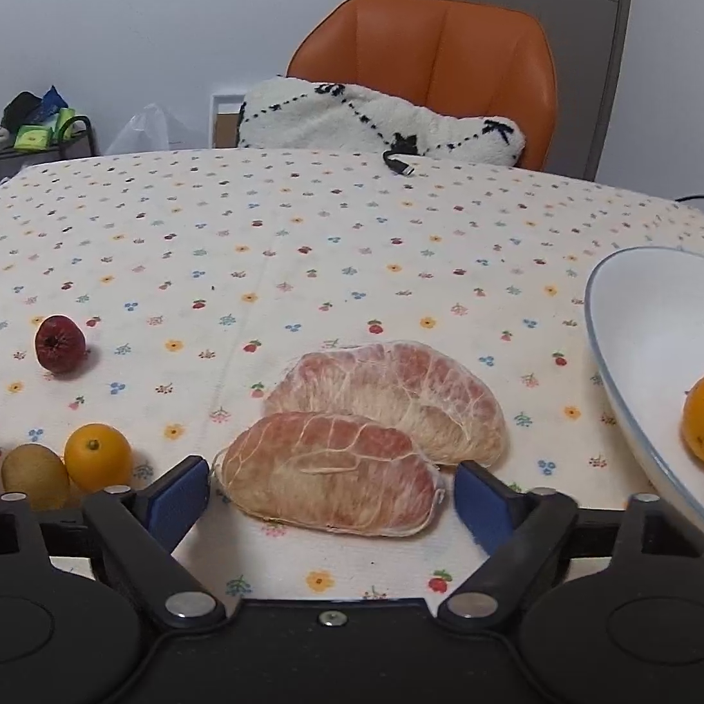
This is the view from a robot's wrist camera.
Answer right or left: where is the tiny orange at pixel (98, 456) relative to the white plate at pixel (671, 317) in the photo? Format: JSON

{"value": "left"}

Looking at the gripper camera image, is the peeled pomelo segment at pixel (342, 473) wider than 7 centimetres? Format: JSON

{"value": false}

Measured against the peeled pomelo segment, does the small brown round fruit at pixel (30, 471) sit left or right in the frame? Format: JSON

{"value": "left"}

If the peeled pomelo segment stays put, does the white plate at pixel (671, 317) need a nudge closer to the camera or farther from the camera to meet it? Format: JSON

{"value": "closer"}

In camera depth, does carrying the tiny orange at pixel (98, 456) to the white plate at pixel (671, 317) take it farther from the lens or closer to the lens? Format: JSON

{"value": "farther"}

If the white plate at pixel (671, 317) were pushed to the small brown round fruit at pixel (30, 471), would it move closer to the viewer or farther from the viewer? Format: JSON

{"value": "closer"}

